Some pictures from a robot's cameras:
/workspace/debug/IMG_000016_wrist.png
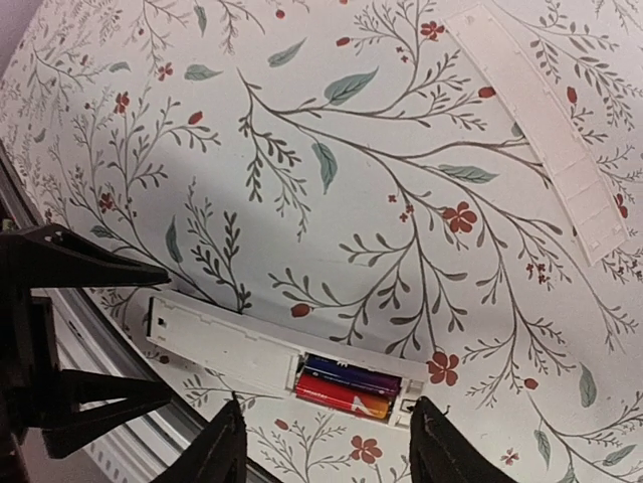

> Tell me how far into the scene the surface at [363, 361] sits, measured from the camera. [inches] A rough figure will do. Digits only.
6
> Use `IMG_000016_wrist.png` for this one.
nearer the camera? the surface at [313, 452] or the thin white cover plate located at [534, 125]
thin white cover plate located at [534, 125]
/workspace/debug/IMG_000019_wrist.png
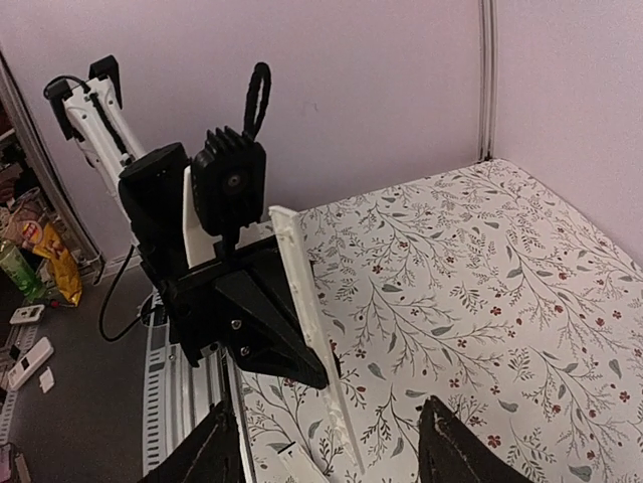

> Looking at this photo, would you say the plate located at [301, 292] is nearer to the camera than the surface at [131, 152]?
Yes
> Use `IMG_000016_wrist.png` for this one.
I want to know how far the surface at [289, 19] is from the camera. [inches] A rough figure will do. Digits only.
7
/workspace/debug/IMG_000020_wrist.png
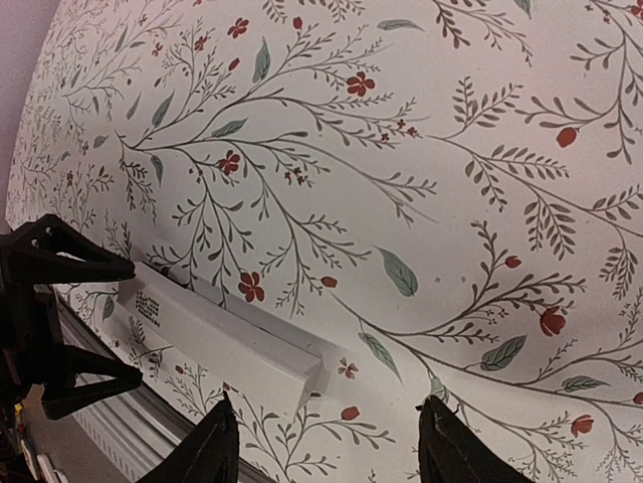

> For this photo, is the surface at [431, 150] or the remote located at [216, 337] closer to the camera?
surface at [431, 150]
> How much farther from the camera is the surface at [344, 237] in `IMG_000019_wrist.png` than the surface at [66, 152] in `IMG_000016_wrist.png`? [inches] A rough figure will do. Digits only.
16
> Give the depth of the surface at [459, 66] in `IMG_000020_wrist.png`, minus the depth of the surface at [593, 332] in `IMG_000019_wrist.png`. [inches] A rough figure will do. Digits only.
-9
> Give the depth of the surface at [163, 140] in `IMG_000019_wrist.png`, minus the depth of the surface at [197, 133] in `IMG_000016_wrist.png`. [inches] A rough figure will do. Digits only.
17
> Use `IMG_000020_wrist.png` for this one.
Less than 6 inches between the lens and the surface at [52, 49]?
No
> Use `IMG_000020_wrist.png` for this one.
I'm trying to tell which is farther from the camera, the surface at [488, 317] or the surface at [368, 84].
surface at [368, 84]
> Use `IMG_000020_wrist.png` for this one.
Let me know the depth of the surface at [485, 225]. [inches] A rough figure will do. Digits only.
5
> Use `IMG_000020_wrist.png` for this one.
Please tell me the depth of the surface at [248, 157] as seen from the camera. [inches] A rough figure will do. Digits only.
7
